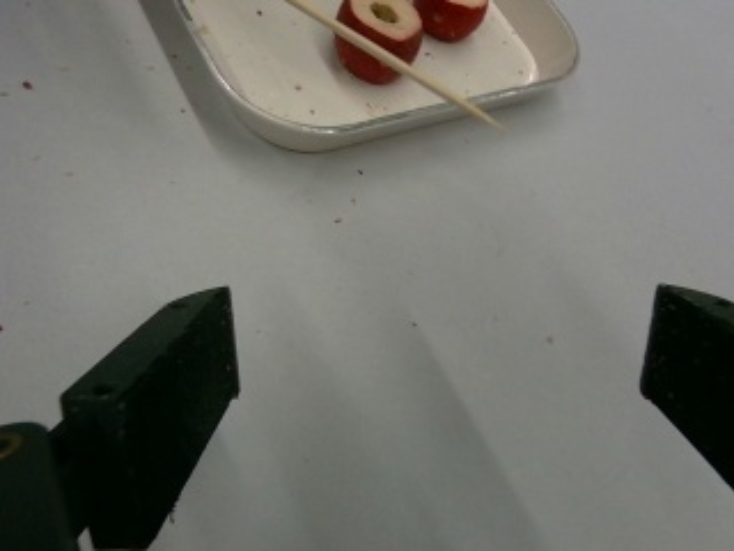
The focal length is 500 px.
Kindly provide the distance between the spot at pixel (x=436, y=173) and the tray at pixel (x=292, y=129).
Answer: 2.2 in.
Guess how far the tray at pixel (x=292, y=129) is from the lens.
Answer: 5.6 in.
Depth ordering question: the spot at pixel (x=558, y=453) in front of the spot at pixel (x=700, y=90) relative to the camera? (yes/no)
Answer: Yes.
